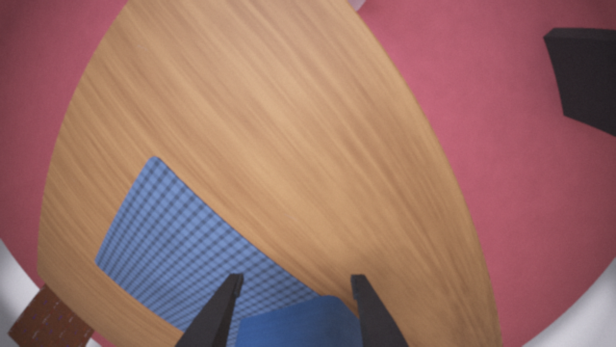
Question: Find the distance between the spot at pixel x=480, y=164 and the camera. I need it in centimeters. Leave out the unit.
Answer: 88.6

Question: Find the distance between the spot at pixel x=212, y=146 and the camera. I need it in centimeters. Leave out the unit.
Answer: 18.1

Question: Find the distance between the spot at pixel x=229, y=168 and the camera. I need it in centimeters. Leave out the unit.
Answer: 18.9

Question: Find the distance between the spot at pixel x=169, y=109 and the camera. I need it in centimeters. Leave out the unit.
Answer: 16.9

